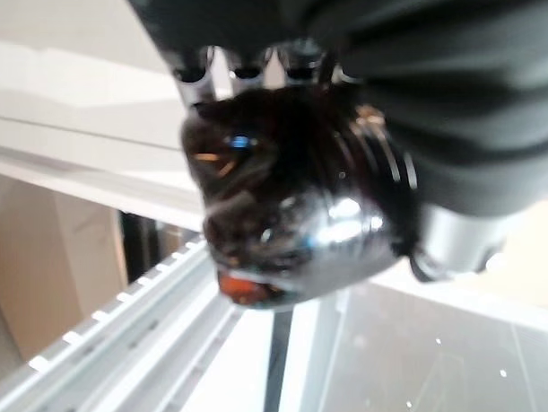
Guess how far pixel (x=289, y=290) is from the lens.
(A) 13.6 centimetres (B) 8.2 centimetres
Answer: B
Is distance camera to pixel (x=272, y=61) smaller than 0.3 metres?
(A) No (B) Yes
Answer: B
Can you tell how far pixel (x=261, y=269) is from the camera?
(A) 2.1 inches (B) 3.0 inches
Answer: B
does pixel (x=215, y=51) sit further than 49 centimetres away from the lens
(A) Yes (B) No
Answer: B
